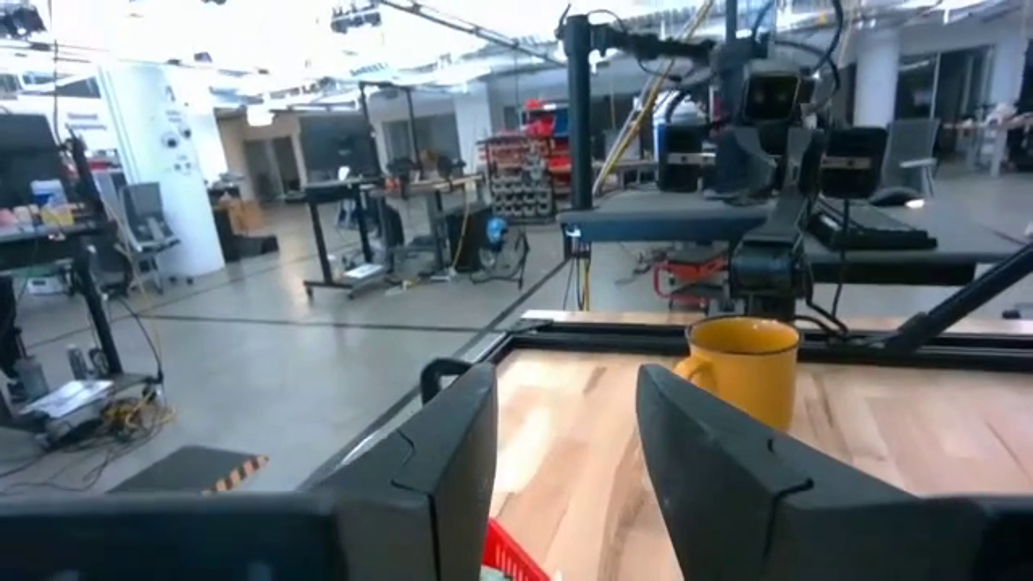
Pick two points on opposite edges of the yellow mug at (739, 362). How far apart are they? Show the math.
Physical size ≈ 10.2 cm
Edge pixels: (690, 347), (794, 380)
Size in the image = √((794 - 690)² + (380 - 347)²) = 109 px
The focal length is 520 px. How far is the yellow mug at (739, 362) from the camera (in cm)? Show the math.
Depth = focal length × physical size / size in the image = 520 × 10.2 / 109 = 48.7 cm
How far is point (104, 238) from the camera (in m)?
2.764
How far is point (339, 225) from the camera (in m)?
4.805
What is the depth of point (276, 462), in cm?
210.9
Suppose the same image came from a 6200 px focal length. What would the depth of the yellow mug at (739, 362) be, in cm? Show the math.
Depth = focal length × physical size / size in the image = 6200 × 10.2 / 109 = 580.2 cm
